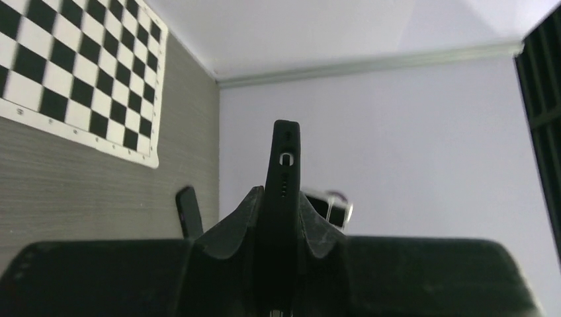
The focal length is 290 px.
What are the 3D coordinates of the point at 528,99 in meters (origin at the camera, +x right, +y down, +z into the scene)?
(2.132, -0.514, 2.426)

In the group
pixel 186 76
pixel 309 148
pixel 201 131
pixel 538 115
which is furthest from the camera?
pixel 538 115

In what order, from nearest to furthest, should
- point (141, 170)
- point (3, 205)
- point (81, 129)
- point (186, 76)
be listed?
1. point (3, 205)
2. point (81, 129)
3. point (141, 170)
4. point (186, 76)

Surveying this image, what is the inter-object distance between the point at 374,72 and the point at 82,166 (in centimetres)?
83.2

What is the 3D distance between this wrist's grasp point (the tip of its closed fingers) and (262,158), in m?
0.781

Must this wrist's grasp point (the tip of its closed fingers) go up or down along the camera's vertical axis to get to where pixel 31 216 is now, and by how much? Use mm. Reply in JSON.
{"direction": "down", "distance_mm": 50}

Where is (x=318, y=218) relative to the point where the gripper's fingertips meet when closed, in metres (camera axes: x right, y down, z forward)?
(0.017, 0.003, -0.048)

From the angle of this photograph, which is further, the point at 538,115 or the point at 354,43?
the point at 538,115

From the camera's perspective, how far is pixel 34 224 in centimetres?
33.7

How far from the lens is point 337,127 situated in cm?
90.7

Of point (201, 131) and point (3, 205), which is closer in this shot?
point (3, 205)

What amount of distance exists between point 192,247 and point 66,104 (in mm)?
459

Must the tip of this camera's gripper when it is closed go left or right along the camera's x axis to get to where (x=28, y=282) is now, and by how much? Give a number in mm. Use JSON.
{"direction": "left", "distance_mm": 25}

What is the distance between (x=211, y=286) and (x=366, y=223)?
33.62 inches

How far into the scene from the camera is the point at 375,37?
2.637ft

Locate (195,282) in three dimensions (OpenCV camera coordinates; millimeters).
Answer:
(-12, 18, 41)

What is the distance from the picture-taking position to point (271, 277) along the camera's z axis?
0.091 metres

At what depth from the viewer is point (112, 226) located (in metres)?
0.455

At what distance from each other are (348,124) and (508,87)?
48.3cm

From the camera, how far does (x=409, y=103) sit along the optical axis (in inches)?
34.79

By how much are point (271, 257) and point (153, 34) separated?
659 mm

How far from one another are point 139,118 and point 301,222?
0.534 m

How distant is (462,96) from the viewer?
2.829ft

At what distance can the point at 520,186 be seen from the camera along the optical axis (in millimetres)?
793

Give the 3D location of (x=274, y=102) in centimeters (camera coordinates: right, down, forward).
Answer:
(-1.9, -19.2, 95.7)

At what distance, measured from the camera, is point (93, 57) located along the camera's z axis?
44.5 cm

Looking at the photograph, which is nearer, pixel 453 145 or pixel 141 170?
pixel 141 170
